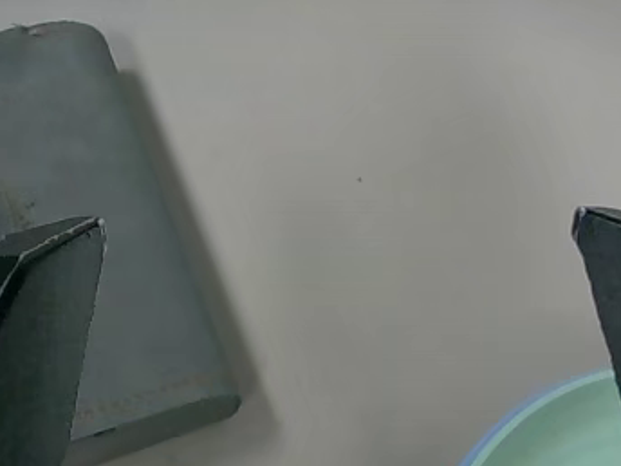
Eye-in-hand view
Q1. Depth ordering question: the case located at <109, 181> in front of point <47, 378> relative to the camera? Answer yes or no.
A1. No

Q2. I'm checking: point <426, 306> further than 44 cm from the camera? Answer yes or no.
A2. No

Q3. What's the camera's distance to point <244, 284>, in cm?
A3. 23.5 cm

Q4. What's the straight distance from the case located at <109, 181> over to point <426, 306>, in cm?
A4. 11.2 cm

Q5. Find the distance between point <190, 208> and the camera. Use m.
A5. 0.245 m

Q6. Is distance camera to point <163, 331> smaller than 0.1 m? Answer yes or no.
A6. No

